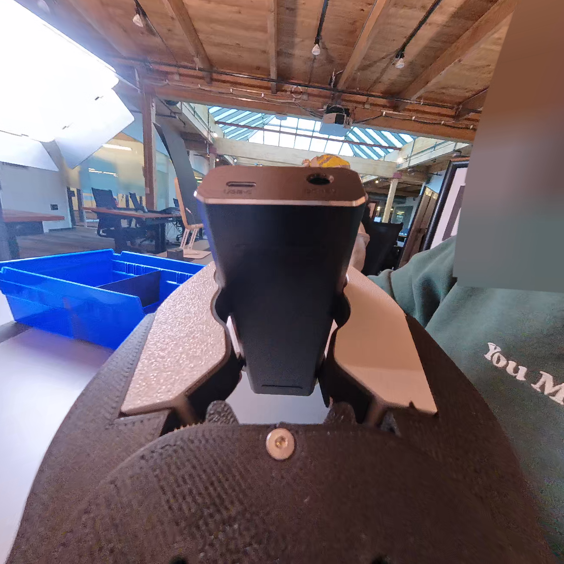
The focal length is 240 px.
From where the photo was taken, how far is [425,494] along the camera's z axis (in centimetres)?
4.3

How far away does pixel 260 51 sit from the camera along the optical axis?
151.60 inches

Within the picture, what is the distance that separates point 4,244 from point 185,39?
4446mm

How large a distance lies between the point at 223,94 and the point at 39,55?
5.339 metres

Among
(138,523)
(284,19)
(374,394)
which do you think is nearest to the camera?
(138,523)

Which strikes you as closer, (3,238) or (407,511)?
(407,511)

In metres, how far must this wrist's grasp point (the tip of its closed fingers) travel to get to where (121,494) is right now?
0.116

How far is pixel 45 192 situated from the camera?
4.705 meters

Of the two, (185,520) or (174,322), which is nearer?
(185,520)

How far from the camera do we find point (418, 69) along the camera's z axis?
3792 millimetres

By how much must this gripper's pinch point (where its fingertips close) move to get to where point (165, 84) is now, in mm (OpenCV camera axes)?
(-2178, -3692, 4282)

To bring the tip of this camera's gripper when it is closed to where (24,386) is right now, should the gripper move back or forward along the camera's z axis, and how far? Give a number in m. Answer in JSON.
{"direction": "forward", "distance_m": 0.136}

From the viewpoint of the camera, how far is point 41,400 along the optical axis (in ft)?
0.870

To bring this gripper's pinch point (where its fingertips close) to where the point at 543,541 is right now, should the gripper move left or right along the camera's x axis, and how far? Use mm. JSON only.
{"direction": "right", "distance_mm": 46}

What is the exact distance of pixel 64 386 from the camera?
0.288 metres

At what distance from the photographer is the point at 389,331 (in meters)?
0.083

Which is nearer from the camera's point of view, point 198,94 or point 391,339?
point 391,339

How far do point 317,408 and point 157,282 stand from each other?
0.430 m

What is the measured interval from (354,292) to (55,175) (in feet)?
23.202

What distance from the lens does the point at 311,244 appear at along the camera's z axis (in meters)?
0.076

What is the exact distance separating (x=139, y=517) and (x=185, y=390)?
0.085ft

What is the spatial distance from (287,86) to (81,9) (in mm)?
3101

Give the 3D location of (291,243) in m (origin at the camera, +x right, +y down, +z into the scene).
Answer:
(0.003, -0.012, 0.077)

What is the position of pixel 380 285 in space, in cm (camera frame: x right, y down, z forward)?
(18.0, 0.7, 43.3)

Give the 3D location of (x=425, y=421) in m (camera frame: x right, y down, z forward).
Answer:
(0.035, 0.034, 0.058)

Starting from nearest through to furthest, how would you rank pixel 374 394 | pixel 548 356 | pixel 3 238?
pixel 374 394, pixel 548 356, pixel 3 238

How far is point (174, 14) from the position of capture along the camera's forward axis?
2948 mm
